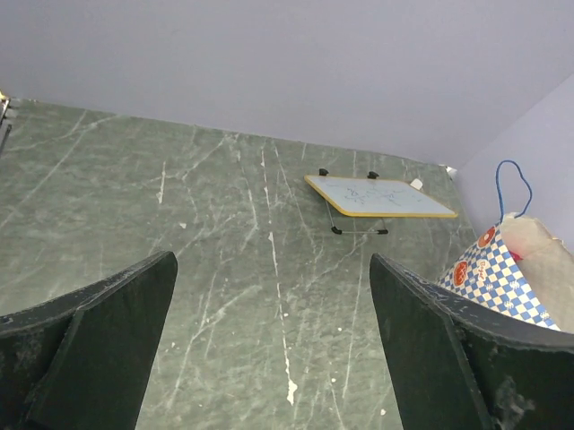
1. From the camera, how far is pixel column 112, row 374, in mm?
96 mm
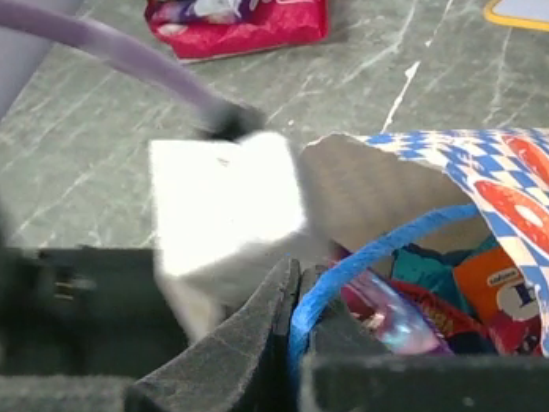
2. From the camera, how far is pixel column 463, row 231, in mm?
485 mm
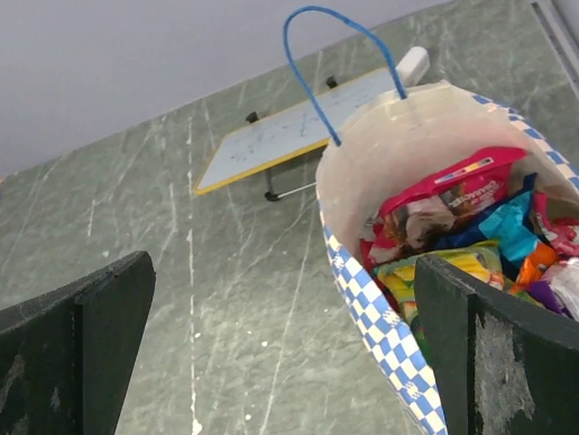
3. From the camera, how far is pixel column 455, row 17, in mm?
688 mm
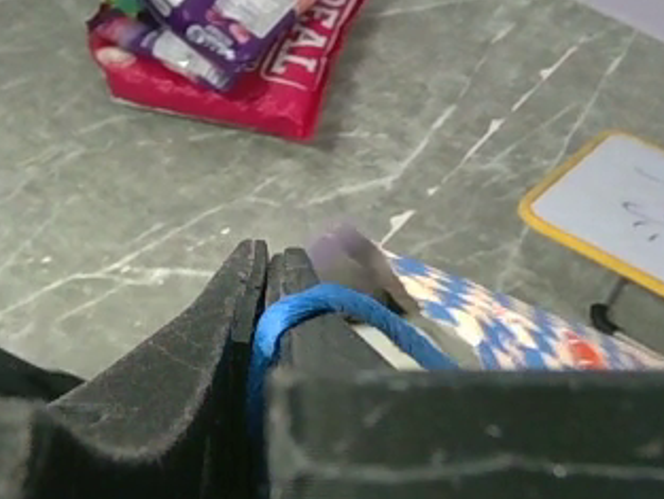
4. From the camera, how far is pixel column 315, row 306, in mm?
109 mm
